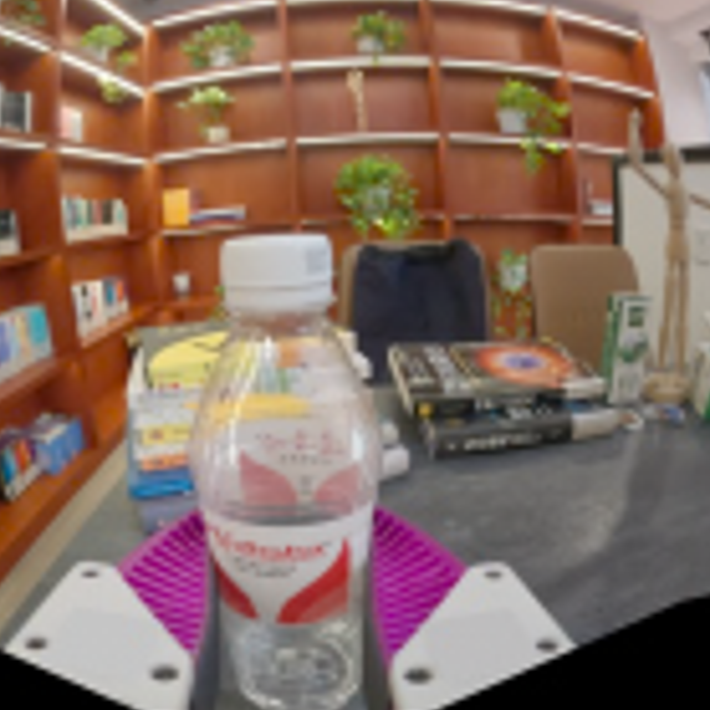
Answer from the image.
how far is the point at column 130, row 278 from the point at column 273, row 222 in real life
0.95 m
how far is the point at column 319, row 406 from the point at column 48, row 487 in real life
1.86 m
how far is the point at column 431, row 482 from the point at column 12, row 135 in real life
1.64 m
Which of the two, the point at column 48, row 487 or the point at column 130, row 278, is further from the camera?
the point at column 130, row 278
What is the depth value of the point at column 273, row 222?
2.41 m
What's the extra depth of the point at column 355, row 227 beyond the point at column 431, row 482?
1.84 m
